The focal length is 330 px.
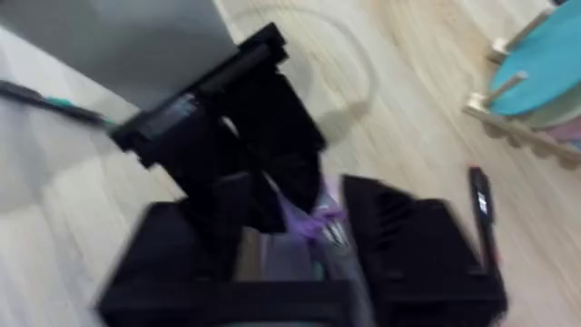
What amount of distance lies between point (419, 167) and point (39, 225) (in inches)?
14.34

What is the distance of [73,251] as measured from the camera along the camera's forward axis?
305 mm

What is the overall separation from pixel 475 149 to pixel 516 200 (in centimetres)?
5.9

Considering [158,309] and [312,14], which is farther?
[312,14]

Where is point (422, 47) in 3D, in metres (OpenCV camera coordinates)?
(0.135, -0.118, 0.351)

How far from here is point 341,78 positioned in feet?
1.128

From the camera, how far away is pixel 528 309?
29.2cm

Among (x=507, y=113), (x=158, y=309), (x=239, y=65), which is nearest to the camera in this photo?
(x=158, y=309)

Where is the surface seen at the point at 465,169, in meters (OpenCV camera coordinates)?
(0.165, 0.010, 0.321)

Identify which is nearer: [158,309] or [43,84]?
[158,309]

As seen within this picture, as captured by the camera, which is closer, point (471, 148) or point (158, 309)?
point (158, 309)

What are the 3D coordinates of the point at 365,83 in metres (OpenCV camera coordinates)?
(0.073, -0.078, 0.342)

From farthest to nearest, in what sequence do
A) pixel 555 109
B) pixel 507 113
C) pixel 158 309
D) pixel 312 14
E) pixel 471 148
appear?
pixel 312 14
pixel 471 148
pixel 507 113
pixel 555 109
pixel 158 309

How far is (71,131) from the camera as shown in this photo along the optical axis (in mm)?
332

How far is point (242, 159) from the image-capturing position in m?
0.203

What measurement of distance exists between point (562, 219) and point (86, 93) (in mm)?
481

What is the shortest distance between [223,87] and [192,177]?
0.177 ft

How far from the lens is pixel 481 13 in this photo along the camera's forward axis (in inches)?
14.20

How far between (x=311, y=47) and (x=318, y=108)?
0.069 m

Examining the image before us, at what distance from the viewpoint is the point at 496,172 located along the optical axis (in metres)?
0.320

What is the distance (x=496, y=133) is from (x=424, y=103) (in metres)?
0.075

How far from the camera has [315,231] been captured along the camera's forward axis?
222mm

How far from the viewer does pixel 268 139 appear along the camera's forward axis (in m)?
0.195
